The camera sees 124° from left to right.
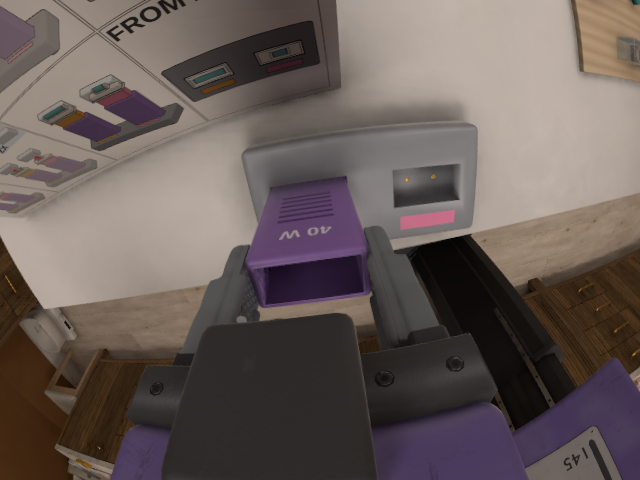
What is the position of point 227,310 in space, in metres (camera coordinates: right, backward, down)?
(-0.036, -0.108, 0.027)

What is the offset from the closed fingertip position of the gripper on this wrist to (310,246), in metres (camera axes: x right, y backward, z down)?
(0.001, 0.020, -0.007)

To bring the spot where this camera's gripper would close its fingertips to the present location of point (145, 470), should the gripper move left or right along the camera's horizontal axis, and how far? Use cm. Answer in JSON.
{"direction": "left", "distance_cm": 3.4}

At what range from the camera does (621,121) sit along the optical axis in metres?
0.212

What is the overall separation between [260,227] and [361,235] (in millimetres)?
59

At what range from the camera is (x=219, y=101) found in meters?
0.189

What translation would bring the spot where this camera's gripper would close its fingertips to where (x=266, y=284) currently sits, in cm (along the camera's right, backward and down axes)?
(-2.4, 0.0, 1.5)

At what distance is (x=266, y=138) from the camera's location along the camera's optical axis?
0.768ft

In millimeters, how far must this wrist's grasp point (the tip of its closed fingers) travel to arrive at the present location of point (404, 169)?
130

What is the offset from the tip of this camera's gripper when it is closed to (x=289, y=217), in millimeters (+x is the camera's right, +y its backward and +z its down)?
(-12, -12, -23)

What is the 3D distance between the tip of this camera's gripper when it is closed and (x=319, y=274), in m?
0.013

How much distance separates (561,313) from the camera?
115.2cm

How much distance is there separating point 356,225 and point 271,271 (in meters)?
0.059

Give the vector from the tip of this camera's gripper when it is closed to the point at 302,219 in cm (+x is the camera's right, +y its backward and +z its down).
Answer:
(-0.4, -0.6, -2.1)

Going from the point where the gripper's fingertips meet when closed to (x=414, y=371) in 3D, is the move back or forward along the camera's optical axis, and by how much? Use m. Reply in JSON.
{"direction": "back", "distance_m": 0.095}

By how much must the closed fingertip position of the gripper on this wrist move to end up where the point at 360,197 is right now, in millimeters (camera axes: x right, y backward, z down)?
(37, -70, -43)

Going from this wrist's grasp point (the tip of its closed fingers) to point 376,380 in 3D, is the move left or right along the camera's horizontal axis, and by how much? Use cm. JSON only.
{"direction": "right", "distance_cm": 1.9}

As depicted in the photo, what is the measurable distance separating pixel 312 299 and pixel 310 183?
0.333 ft

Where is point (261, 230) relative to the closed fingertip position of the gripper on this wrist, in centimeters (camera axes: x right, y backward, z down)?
(-2.7, -0.3, -1.5)

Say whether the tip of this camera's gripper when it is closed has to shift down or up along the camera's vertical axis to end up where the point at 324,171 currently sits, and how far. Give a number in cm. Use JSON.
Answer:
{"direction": "up", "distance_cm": 6.1}
